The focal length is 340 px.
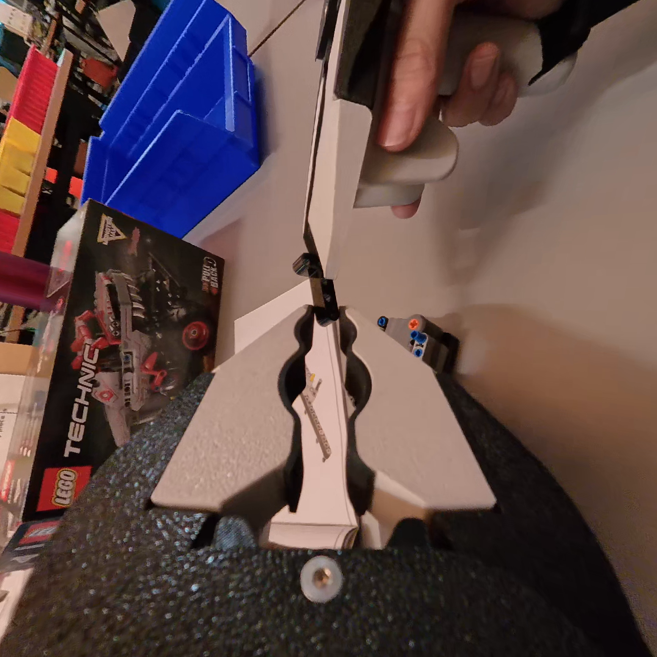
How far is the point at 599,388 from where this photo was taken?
0.16m

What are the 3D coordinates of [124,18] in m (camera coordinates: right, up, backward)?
(-1.427, 2.151, -2.477)

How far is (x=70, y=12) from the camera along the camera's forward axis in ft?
9.05

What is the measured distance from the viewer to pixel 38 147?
4.831 ft

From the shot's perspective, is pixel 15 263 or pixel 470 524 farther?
pixel 15 263

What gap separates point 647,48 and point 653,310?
0.14 m

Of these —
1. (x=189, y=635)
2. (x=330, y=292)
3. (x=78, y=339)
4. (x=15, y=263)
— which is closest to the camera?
(x=189, y=635)

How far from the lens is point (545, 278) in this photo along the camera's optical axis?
7.49 inches

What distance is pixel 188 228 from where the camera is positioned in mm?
481

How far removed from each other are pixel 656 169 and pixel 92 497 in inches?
10.10

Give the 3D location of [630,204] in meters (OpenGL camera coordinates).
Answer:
(0.150, 0.061, -0.175)

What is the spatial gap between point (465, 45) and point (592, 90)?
0.322ft

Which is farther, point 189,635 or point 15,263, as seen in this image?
point 15,263

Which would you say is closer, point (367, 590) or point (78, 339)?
point (367, 590)

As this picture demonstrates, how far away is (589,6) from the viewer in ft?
0.49

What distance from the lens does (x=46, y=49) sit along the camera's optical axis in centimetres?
336.4

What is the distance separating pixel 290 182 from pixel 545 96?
0.23 m

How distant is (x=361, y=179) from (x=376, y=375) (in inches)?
3.43

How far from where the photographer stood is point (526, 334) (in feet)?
0.62

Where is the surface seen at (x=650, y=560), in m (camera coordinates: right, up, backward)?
(0.133, -0.097, -0.138)

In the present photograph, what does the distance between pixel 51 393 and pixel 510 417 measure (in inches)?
12.62

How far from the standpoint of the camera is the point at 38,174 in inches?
57.16

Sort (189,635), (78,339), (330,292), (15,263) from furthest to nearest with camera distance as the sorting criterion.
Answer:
(15,263)
(78,339)
(330,292)
(189,635)
